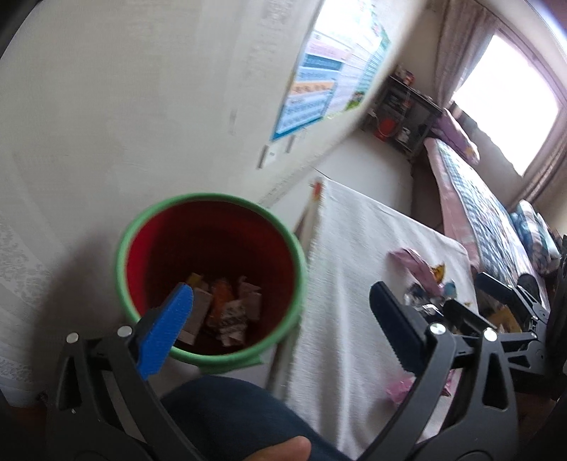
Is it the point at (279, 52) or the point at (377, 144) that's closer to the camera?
The point at (279, 52)
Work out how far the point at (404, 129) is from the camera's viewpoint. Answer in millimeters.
2032 mm
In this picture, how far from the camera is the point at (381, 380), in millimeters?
235 mm
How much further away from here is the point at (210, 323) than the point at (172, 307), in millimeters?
273 mm
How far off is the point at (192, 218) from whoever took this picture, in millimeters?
337 mm
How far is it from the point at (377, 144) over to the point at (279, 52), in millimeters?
2013 mm
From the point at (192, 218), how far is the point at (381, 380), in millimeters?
393 mm
